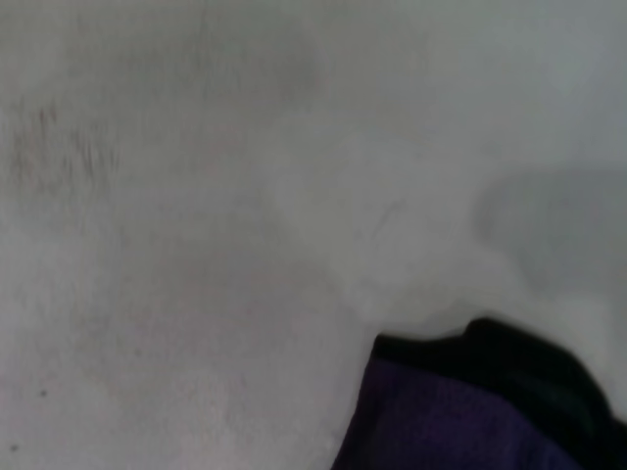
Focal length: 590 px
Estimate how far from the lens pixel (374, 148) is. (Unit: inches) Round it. 10 in
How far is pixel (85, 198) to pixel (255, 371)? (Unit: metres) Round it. 0.10 m
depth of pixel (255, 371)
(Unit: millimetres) 235 mm
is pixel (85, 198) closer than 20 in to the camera yes
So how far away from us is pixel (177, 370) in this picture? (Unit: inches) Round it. 9 in
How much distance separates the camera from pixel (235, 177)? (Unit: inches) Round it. 10 in
